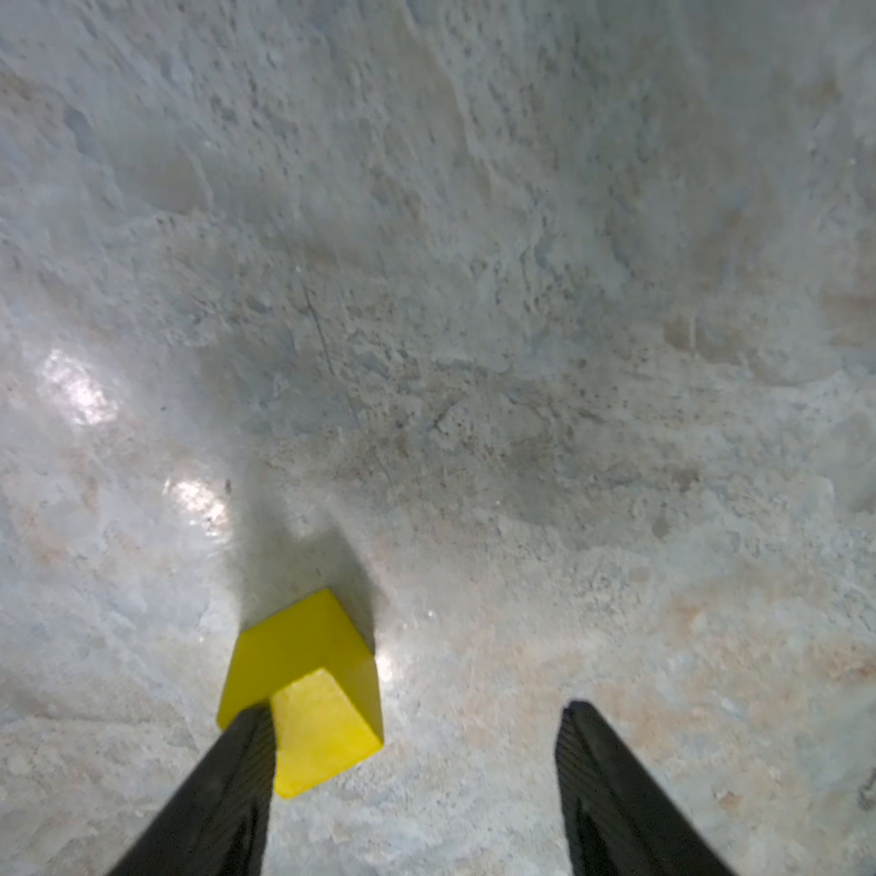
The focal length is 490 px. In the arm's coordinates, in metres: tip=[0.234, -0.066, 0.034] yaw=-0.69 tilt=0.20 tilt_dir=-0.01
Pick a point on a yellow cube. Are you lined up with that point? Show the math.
Yellow cube: at (305, 685)
Going straight down, the gripper lands at: (395, 628)
Offset right in the picture ≈ -0.020 m
Offset up in the picture ≈ 0.009 m, ignoring height (the point only appears below the landing spot because of the viewpoint)
Picture right, in the arm's axes = (cos(yaw), sin(yaw)) = (cos(-0.69), sin(-0.69)) = (0.771, -0.637)
Picture up, in the arm's axes = (-sin(yaw), cos(yaw)) = (0.637, 0.771)
Move = offset right × picture right + offset up × picture up = -0.020 × (0.771, -0.637) + 0.009 × (0.637, 0.771) = (-0.010, 0.020) m
Goal = tip + move = (0.234, -0.066) + (-0.010, 0.020) = (0.224, -0.046) m
Length of the move = √((-0.010)² + 0.020²) = 0.022 m
Lined up (within 0.02 m)? 0.022 ≥ 0.02, so no
